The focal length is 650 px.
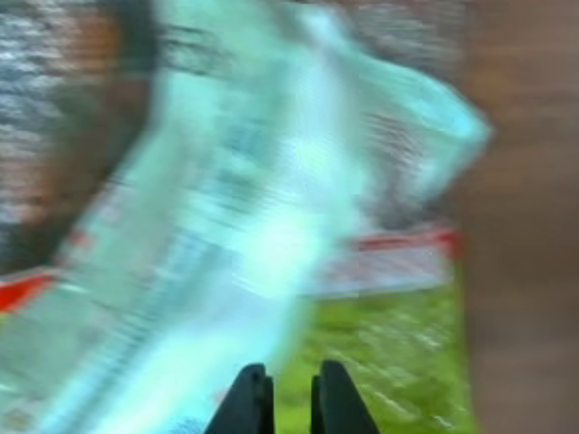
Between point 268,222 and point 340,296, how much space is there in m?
0.035

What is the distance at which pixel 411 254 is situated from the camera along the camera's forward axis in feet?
0.556

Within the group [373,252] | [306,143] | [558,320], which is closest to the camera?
[306,143]

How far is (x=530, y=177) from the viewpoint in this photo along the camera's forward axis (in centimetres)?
18.3

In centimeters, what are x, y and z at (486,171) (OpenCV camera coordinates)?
(5.6, -1.3, 18.1)

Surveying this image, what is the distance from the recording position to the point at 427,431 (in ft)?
0.611

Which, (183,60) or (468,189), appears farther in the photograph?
(468,189)

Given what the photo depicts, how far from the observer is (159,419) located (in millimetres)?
151

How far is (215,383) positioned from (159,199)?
0.144 ft

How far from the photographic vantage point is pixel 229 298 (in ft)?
0.481

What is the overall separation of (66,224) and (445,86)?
0.103 metres

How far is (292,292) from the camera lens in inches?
5.90

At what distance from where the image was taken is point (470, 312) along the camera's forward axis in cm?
19.5

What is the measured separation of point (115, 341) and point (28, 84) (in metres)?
0.064

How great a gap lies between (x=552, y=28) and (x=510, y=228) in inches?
2.27

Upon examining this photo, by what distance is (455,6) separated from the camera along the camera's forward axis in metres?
0.165

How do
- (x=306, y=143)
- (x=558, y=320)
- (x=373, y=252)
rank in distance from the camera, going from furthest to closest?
(x=558, y=320) → (x=373, y=252) → (x=306, y=143)

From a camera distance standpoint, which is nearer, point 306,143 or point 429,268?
point 306,143

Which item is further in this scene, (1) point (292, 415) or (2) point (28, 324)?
(1) point (292, 415)

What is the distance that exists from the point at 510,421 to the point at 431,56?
0.120 m

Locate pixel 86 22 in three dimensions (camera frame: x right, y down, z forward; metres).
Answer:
(-0.048, -0.046, 0.149)

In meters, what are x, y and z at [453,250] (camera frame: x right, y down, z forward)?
(0.047, 0.010, 0.187)

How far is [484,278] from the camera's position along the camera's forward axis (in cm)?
19.2
